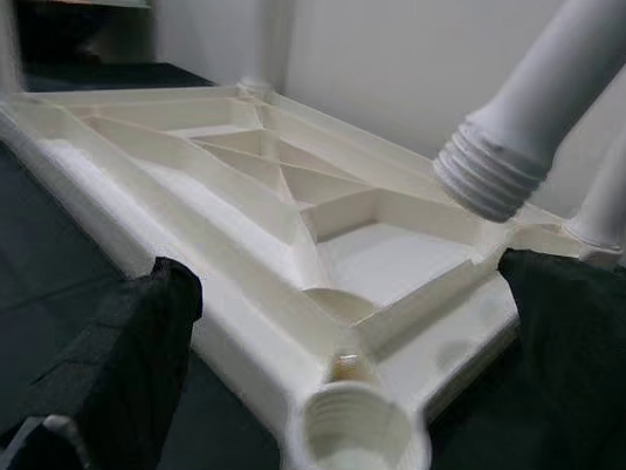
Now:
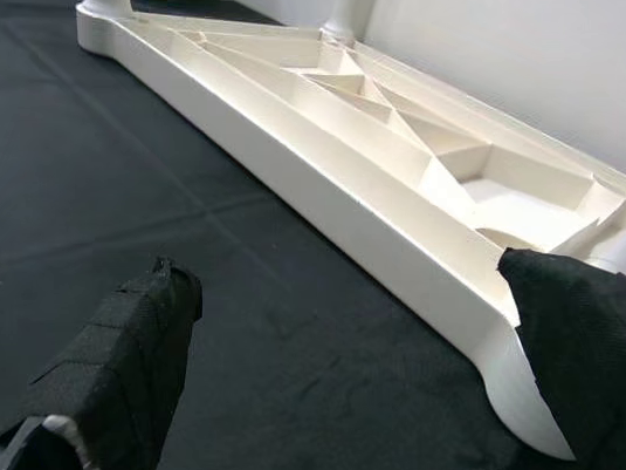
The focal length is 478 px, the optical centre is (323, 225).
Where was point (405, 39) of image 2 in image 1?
[321, 85]
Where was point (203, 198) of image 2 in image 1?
[36, 284]
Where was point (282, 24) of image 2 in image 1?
[208, 83]
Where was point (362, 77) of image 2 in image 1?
[259, 132]
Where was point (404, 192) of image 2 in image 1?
[238, 258]
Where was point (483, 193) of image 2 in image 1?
[365, 243]
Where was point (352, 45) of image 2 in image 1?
[269, 98]
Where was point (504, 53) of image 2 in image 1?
[410, 90]
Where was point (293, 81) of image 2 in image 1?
[177, 147]
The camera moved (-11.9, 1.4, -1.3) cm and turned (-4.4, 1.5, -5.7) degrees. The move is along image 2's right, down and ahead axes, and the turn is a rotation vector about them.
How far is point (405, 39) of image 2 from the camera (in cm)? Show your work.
Same point in image 1: (321, 85)
Lens distortion: small
With the camera's turn undone = (321, 85) rotated by (4.4, -1.5, 5.7) degrees = (324, 44)
Shift in x = 324 - 405 = -81 px
Pixels from centre = 324 - 323 = 1 px
Depth = (focal length · move right - pixels from centre · move ahead) / shift = (478 · (-11.9) - 1 · (-1.3)) / (-81) = (-5688.2 - (-1.3)) / (-81) = -5686.9 / (-81) = 70.2 cm
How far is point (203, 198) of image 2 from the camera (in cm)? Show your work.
Same point in image 1: (36, 284)
Lens distortion: small
With the camera's turn undone = (36, 284) rotated by (4.4, -1.5, 5.7) degrees = (17, 218)
Shift in x = 17 - 203 = -186 px
Pixels from centre = 17 - 323 = -306 px
Depth = (focal length · move right - pixels from centre · move ahead) / shift = (478 · (-11.9) - (-306) · (-1.3)) / (-186) = (-5688.2 - 397.8) / (-186) = -6086 / (-186) = 32.7 cm
